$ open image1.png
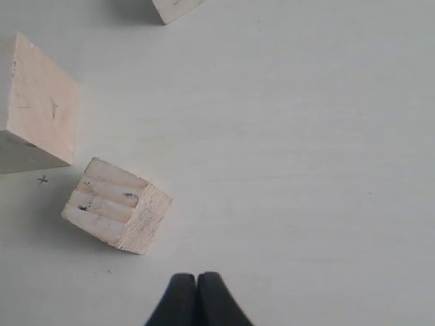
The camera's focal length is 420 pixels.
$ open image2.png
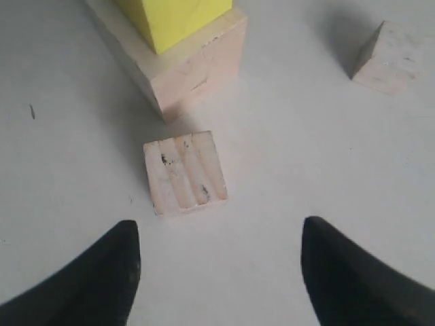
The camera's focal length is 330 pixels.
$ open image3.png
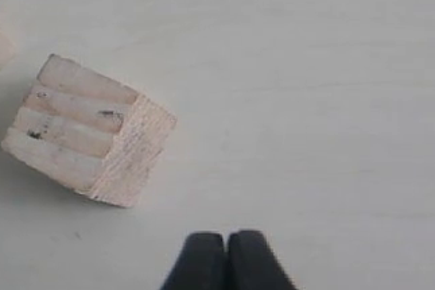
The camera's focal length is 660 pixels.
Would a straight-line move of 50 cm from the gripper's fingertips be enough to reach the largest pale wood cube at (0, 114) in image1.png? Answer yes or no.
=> Yes.
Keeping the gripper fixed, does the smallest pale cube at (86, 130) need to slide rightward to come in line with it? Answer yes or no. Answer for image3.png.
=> Yes.
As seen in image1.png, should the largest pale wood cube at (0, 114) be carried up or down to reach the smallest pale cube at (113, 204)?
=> down
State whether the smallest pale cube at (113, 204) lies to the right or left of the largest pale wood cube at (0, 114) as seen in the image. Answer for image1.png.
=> right
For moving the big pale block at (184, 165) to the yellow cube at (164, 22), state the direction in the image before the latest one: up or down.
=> up
